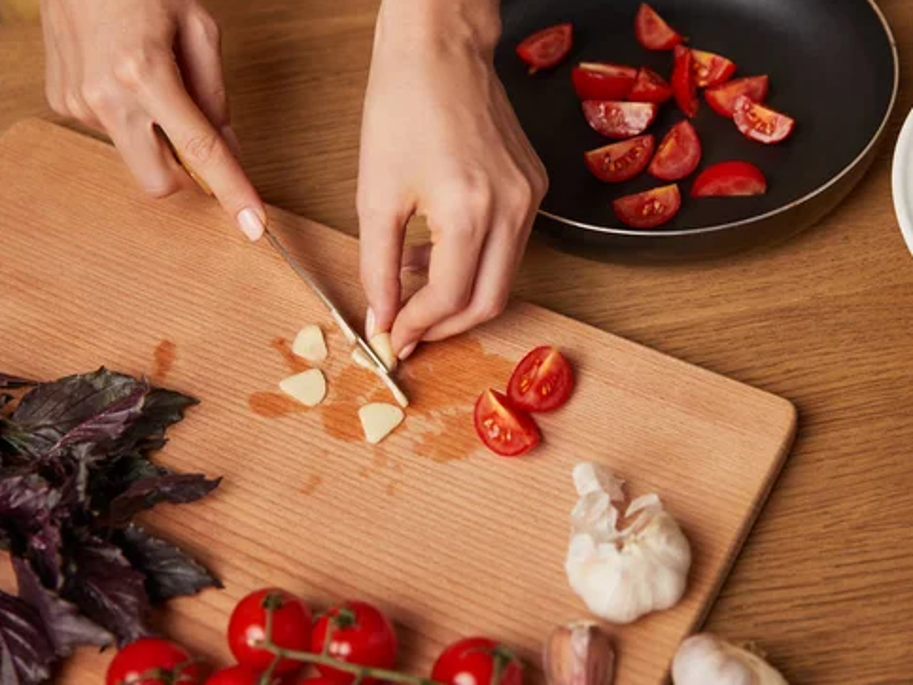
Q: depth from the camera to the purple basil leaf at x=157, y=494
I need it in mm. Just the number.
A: 669
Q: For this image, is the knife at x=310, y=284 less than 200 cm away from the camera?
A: yep
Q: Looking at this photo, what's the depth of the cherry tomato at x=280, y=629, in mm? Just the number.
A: 614
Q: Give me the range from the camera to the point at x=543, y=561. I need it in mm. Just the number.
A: 657
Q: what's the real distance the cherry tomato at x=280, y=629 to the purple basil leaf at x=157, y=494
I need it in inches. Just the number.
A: 3.5
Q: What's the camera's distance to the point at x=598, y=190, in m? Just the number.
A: 0.778
